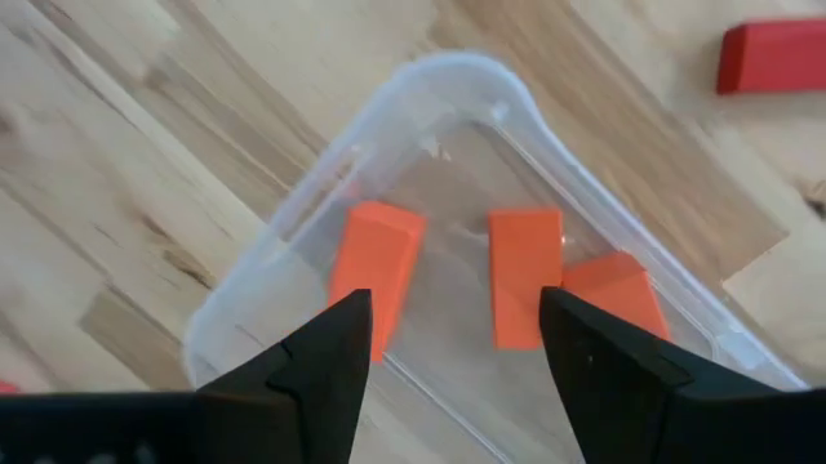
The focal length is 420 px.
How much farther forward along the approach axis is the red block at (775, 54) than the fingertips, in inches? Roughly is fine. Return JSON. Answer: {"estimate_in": 3}
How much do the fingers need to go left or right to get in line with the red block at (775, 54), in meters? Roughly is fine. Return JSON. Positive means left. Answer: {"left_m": -0.12}
